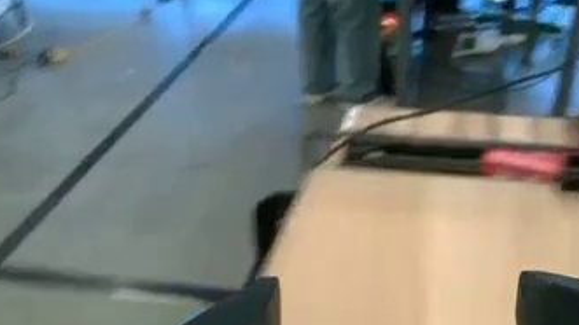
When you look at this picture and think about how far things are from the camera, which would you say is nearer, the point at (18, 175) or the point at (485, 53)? the point at (18, 175)
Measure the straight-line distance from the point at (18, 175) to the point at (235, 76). 133 centimetres
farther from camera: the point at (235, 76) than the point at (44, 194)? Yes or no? yes
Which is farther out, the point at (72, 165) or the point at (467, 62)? the point at (467, 62)
